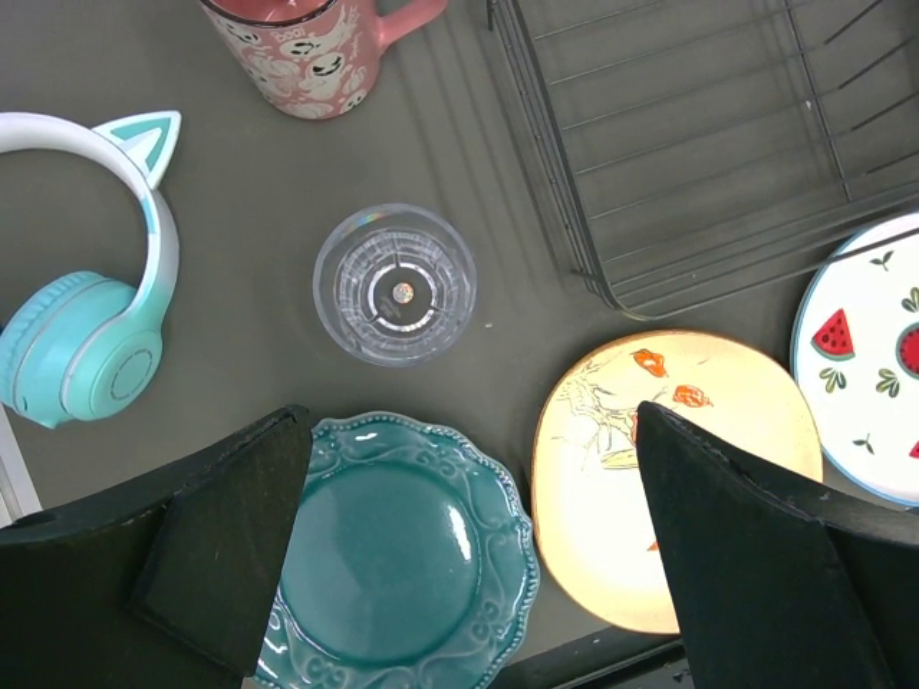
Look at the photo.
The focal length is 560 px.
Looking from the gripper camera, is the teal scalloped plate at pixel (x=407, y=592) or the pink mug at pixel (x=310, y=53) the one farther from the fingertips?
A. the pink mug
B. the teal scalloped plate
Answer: B. the teal scalloped plate
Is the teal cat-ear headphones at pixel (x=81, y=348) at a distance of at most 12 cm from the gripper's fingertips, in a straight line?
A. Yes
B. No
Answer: B. No
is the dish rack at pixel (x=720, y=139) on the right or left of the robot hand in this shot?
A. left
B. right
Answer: B. right
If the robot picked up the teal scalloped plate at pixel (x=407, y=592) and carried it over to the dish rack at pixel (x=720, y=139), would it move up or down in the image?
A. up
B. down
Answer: A. up
